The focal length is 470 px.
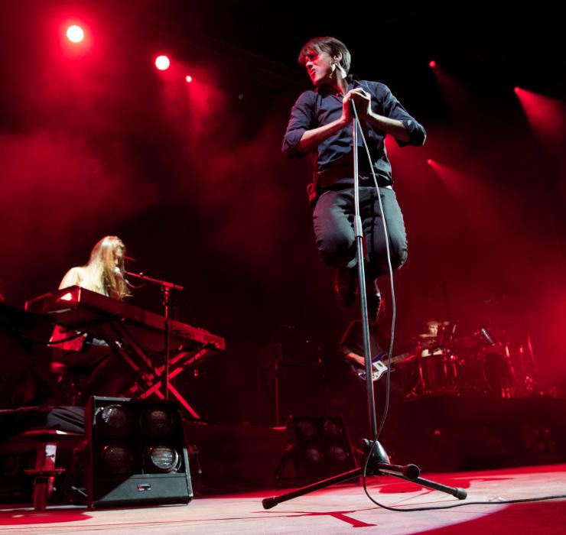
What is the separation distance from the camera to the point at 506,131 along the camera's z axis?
24.8 ft

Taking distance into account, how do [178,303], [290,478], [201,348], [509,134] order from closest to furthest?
1. [290,478]
2. [201,348]
3. [178,303]
4. [509,134]

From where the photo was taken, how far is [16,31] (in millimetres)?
5262

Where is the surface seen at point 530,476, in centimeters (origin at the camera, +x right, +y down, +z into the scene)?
(126, 107, 242)

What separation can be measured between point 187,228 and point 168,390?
109 inches

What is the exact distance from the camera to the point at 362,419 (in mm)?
5434

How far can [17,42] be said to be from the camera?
5.30m

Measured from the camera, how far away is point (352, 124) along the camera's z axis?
76.7 inches

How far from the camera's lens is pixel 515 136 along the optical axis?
7.54m

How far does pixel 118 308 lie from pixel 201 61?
14.5ft

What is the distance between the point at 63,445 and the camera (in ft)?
7.61

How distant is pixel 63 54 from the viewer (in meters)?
5.61

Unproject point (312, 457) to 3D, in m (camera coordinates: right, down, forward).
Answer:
(0.18, 1.18, 2.95)

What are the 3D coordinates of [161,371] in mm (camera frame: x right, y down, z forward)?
(-1137, 965, 4414)

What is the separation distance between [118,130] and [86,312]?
340 centimetres

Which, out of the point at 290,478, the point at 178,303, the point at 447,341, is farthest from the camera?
the point at 447,341

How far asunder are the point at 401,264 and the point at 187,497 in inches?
55.1

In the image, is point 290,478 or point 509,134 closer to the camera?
point 290,478

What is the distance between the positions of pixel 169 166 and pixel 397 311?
4064 millimetres

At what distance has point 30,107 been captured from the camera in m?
5.46

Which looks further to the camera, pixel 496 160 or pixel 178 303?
pixel 496 160

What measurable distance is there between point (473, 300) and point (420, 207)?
68.3 inches
